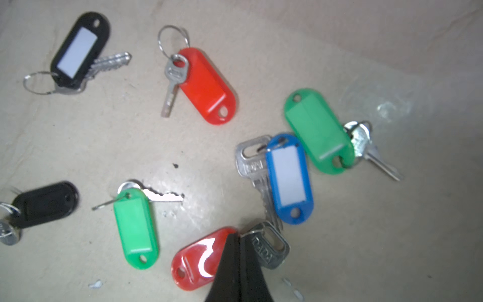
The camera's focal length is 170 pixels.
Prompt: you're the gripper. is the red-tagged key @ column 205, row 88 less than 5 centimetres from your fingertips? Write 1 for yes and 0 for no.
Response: 0

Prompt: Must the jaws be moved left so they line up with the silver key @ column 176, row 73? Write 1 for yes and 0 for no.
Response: 1

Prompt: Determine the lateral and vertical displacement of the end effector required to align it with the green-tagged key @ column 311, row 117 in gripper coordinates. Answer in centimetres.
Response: right: 4.0 centimetres; up: 6.0 centimetres

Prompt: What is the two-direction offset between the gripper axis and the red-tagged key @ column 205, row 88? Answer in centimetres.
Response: left: 2.0 centimetres; up: 7.3 centimetres

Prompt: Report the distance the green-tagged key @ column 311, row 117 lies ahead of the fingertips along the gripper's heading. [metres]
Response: 0.030 metres

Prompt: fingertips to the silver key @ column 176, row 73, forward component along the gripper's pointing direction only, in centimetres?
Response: 4.6 centimetres

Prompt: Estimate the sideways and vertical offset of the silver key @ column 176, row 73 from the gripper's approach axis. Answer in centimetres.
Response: left: 3.7 centimetres; up: 8.0 centimetres

